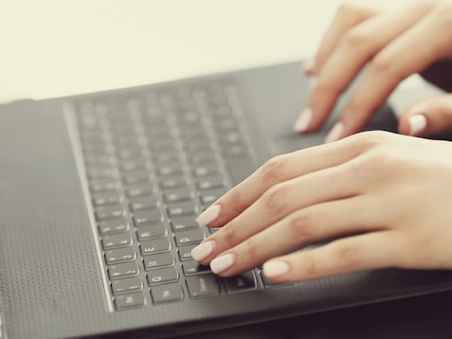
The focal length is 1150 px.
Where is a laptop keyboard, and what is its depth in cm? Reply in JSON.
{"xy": [162, 186], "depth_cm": 72.2}
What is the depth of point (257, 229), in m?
0.662
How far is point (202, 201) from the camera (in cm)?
71.1
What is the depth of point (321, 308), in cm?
64.2
